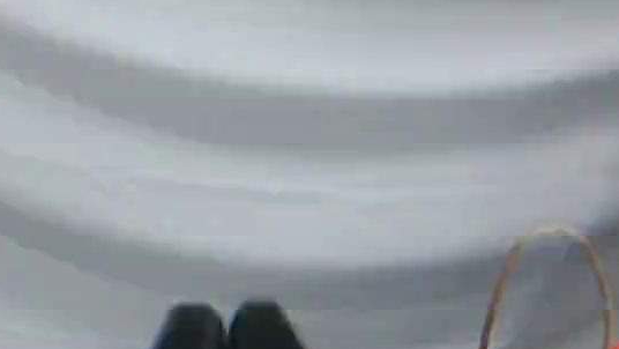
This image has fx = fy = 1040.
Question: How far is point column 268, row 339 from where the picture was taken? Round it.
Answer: It's roughly 0.11 metres from the lens.

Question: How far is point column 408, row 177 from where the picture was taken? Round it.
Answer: It's roughly 1.42 metres from the lens.

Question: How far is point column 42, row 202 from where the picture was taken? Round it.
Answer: It's roughly 1.30 metres from the lens.

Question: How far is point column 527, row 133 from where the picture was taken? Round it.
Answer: It's roughly 1.44 metres from the lens.

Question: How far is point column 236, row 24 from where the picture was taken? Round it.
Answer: It's roughly 1.31 metres from the lens.

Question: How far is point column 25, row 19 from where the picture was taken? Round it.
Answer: It's roughly 1.24 metres from the lens.

